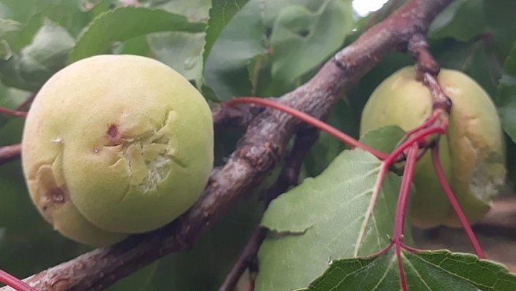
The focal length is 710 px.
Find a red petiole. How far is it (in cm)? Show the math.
Pixel: (455, 203)
Edges: (431, 151), (481, 257)
Apparent size = sqrt((481 - 431)**2 + (257 - 151)**2) = 117 px
Physical size ~ 2.7 cm
Depth = focal length * physical size / apparent size = 710 * 2.7 / 117 = 16.4 cm
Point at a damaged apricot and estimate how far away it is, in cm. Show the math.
Pixel: (116, 147)
Edges: (33, 203), (198, 92)
Apparent size = sqrt((198 - 33)**2 + (203 - 92)**2) = 199 px
Physical size ~ 4.0 cm
Depth = focal length * physical size / apparent size = 710 * 4.0 / 199 = 14.3 cm
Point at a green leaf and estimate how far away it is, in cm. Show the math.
Pixel: (128, 28)
Edges: (77, 41), (204, 24)
Apparent size = sqrt((204 - 77)**2 + (41 - 24)**2) = 128 px
Physical size ~ 3.1 cm
Depth = focal length * physical size / apparent size = 710 * 3.1 / 128 = 17.2 cm
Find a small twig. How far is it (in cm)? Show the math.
Pixel: (428, 71)
Edges: (413, 35), (448, 113)
Apparent size = sqrt((448 - 413)**2 + (113 - 35)**2) = 85 px
Physical size ~ 2.3 cm
Depth = focal length * physical size / apparent size = 710 * 2.3 / 85 = 19.2 cm
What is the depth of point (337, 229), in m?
0.154
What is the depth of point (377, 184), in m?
0.159
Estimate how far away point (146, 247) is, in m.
0.155
